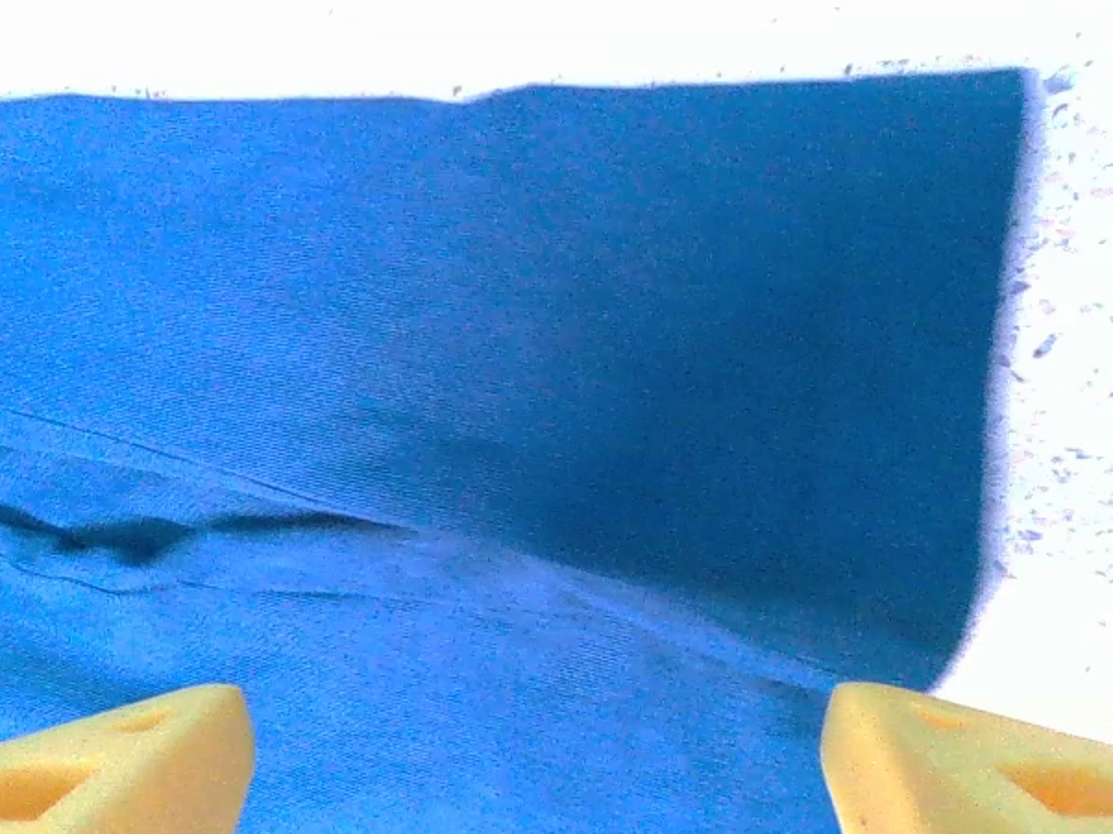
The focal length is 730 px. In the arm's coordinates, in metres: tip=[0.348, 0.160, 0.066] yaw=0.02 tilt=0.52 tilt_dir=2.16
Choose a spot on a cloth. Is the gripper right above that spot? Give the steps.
Cloth: pixel (527, 433)
Spot straight below the gripper: (611, 621)
Error right in the picture: about -0.014 m
Error up in the picture: about 0.037 m
Picture right, in the arm's axes = (cos(yaw), sin(yaw)) = (cos(0.02), sin(0.02)) = (1.000, 0.020)
Picture up, in the arm's axes = (-sin(yaw), cos(yaw)) = (-0.020, 1.000)
Move = error right * picture right + error up * picture up = -0.014 * (1.000, 0.020) + 0.037 * (-0.020, 1.000) = (-0.015, 0.037) m
New position = tip + move = (0.348, 0.160) + (-0.015, 0.037) = (0.333, 0.197) m
Distance to move = sqrt((-0.015)^2 + 0.037^2) = 0.040 m
Lined up (within 0.02 m)? 0.040 >= 0.02, so no
